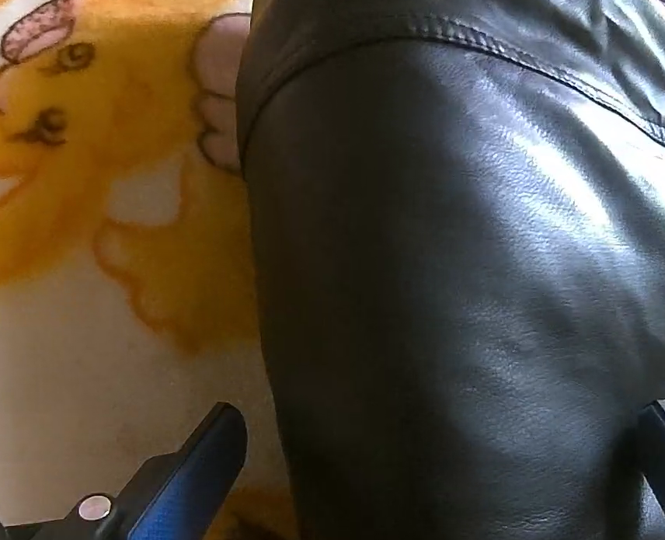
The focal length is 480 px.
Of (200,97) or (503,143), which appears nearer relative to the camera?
(503,143)

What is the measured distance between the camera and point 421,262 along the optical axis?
92 millimetres

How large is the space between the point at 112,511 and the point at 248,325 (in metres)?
0.09

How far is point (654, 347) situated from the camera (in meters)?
0.10

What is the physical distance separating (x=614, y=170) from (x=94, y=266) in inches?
6.63

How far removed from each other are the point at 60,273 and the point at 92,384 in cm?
4.2

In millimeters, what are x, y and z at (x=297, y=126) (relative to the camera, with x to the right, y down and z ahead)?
(-9, -35, 114)

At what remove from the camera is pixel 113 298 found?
0.15 metres

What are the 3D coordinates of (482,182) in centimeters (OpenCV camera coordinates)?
(3.1, -1.9, 9.7)

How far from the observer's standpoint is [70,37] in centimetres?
20.9

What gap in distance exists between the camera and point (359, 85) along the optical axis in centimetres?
10.6

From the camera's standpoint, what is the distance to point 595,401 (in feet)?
0.30

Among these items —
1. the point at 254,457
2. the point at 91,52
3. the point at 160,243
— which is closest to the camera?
the point at 254,457

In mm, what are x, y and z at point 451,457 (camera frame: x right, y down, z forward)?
(21, 34, 80)

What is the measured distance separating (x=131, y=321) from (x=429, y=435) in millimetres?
108

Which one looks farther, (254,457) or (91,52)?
(91,52)

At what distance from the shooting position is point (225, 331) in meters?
0.16

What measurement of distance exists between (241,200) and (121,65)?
10.5 cm

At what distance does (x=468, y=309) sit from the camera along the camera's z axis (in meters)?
0.09

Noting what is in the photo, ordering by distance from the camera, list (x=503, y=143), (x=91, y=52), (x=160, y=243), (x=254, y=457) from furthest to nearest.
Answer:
(x=91, y=52) → (x=160, y=243) → (x=254, y=457) → (x=503, y=143)

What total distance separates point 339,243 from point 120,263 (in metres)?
0.10

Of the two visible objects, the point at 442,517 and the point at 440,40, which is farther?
the point at 440,40

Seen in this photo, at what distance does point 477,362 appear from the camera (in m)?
0.09
